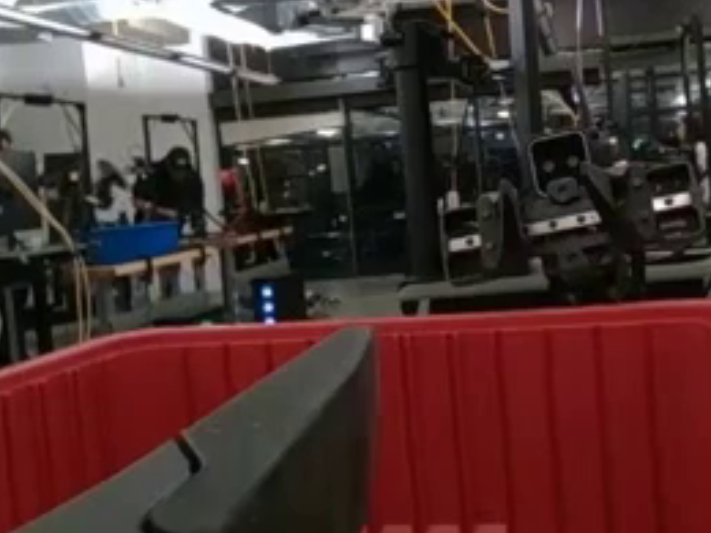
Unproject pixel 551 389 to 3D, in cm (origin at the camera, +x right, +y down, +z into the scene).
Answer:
(12.9, 8.0, 57.3)

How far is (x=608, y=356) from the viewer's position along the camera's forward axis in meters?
0.56

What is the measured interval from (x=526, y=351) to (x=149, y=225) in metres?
5.41

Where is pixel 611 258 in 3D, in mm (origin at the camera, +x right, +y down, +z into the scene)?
(183, -6, 616)

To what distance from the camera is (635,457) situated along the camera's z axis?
0.56m

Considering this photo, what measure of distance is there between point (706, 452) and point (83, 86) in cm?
663.8

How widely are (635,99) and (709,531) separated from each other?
5638 millimetres

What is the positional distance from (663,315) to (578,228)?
97 mm

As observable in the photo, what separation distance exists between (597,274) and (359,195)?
5.94 meters

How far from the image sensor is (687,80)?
5.64 metres

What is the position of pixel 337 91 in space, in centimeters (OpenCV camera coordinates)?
(-11.3, -130.2, 657.4)

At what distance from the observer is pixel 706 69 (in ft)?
18.54

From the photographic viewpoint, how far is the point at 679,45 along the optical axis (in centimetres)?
566.6

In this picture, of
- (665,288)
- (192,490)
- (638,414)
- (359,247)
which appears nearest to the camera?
(192,490)

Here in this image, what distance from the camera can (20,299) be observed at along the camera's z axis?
16.847ft

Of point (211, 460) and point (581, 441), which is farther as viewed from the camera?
point (581, 441)

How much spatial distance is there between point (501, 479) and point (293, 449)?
0.54 meters

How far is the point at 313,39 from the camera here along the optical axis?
6568 mm

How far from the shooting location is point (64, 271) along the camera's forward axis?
5149 mm

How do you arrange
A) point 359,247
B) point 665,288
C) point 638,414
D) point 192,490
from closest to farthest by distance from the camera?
point 192,490
point 638,414
point 665,288
point 359,247

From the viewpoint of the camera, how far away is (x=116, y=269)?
5.45 m

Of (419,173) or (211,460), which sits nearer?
(211,460)

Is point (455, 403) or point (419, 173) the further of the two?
point (419, 173)
